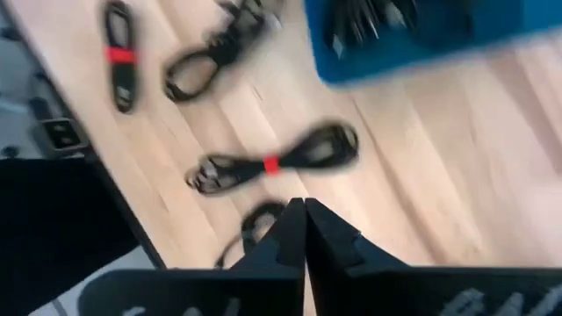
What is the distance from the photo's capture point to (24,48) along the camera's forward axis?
39.4 centimetres

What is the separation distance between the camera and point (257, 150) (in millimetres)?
336

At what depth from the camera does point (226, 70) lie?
0.318 m

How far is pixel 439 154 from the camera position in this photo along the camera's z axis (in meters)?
0.286

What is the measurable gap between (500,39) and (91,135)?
1.587 feet

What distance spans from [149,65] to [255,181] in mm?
194

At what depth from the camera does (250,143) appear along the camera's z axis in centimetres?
33.7

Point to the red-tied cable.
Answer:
(270, 164)

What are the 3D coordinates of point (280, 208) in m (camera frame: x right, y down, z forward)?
(0.003, 0.058, 0.339)

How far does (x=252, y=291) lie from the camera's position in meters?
0.035

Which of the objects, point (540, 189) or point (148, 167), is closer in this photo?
point (540, 189)

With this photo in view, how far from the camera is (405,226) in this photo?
0.311 m

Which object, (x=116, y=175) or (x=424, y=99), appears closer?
(x=424, y=99)

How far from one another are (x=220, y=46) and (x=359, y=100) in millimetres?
157

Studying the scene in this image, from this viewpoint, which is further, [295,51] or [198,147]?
[198,147]

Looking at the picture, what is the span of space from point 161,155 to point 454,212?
1.154 feet

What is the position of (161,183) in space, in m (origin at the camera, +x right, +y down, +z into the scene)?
(-0.158, 0.032, 0.384)

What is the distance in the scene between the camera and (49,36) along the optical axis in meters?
0.381
